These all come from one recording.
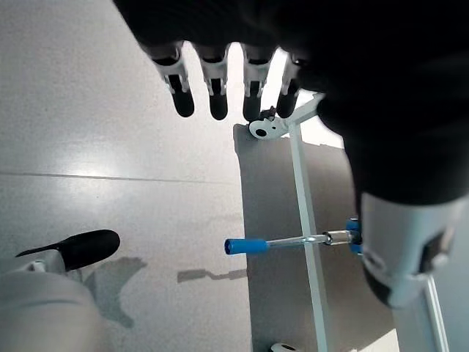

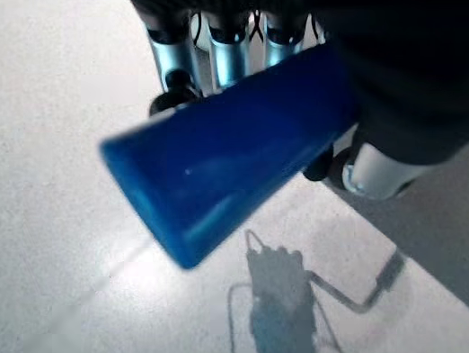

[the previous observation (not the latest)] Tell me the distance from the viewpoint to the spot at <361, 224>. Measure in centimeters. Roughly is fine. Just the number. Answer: 7
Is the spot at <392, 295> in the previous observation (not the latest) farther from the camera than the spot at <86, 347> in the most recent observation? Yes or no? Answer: no
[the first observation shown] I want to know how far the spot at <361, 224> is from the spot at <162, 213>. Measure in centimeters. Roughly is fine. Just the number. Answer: 57
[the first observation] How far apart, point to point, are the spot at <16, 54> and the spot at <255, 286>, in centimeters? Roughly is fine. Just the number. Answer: 81
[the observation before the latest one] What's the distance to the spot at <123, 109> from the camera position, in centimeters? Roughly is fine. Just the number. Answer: 59
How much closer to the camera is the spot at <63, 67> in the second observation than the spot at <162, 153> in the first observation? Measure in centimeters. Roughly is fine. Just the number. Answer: 17
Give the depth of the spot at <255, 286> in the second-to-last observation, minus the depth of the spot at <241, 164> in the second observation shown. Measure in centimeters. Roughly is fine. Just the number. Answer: 59
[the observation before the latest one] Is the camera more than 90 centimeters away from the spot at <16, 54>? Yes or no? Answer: no
